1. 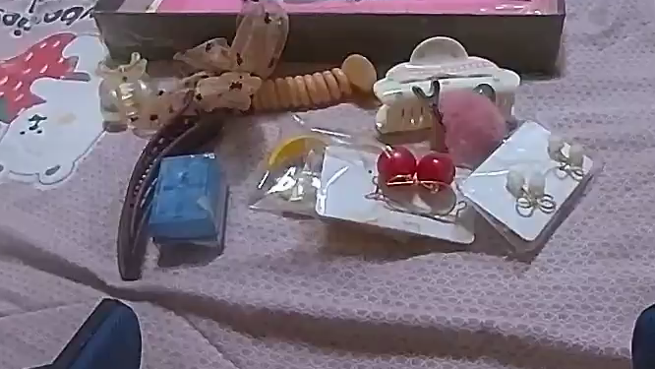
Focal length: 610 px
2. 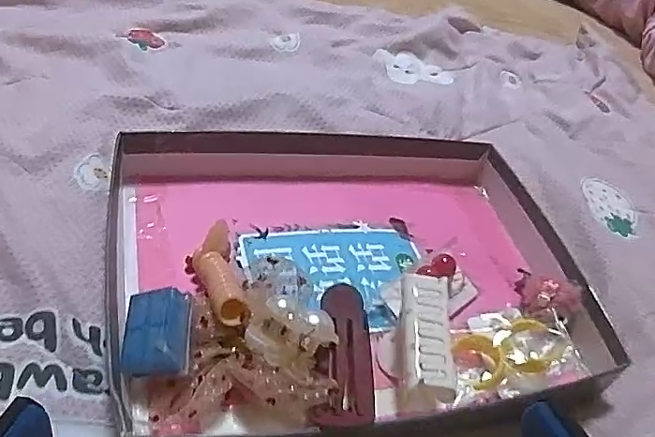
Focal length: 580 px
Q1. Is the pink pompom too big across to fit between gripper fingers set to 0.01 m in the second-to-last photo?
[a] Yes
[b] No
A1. a

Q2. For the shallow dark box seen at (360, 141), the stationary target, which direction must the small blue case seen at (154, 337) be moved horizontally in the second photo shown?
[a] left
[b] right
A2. b

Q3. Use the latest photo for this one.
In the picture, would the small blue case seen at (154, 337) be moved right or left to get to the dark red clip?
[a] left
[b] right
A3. b

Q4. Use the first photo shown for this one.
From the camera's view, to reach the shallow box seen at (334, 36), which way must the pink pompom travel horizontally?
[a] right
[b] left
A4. b

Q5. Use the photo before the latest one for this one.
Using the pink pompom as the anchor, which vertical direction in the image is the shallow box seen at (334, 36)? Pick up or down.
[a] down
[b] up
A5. b

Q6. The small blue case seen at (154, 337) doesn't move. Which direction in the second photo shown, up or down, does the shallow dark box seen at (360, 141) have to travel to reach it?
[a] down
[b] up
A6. a

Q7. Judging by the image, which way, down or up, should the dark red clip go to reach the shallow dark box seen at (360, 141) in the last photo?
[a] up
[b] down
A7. a

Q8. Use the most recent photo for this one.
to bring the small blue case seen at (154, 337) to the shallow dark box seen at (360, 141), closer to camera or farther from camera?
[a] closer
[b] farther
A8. b

